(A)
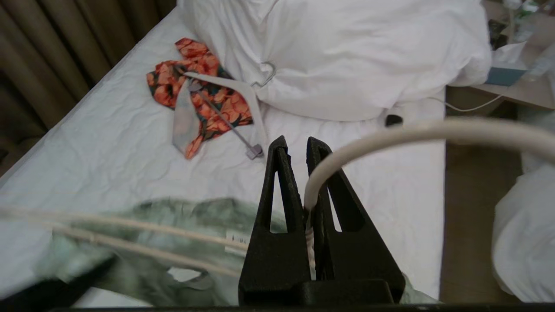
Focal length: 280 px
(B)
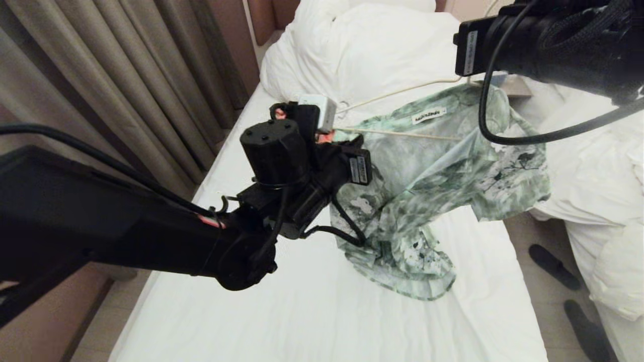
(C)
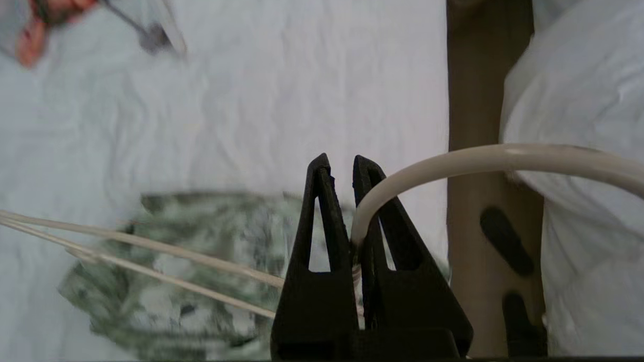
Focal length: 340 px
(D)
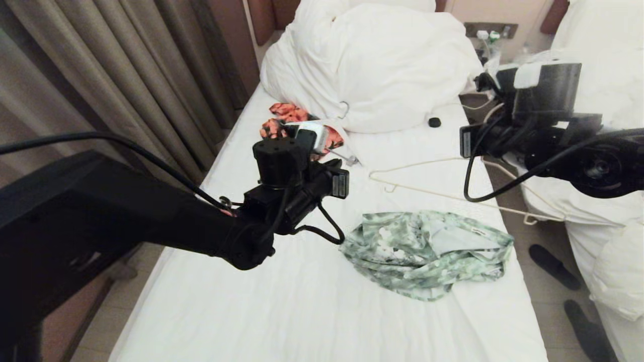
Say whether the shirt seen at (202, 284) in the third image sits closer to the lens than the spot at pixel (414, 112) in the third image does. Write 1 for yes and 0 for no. 1
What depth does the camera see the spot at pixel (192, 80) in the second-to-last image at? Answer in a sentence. I'd say 58.4 centimeters.
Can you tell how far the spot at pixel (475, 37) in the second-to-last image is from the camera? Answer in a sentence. The depth is 146.7 centimeters.
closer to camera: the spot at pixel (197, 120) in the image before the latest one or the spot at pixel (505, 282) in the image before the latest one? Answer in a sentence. It's the spot at pixel (197, 120) in the image before the latest one.
